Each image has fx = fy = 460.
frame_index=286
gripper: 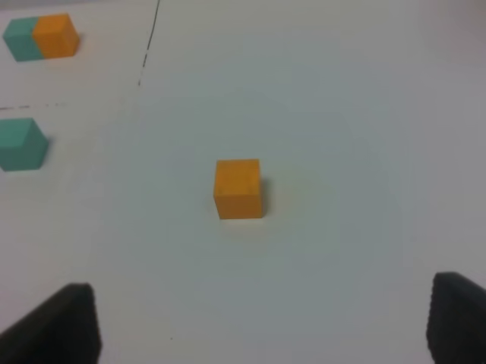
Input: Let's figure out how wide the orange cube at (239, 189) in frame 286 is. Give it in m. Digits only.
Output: 0.042
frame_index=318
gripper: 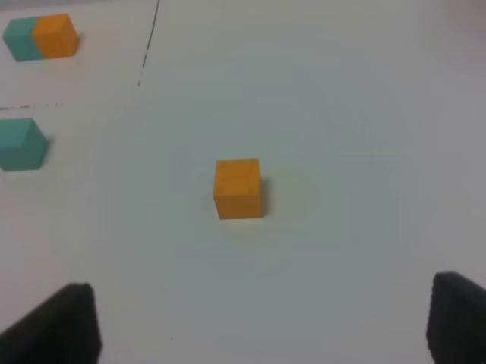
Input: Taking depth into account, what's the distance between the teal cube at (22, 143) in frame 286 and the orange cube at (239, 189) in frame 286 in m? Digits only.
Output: 0.231
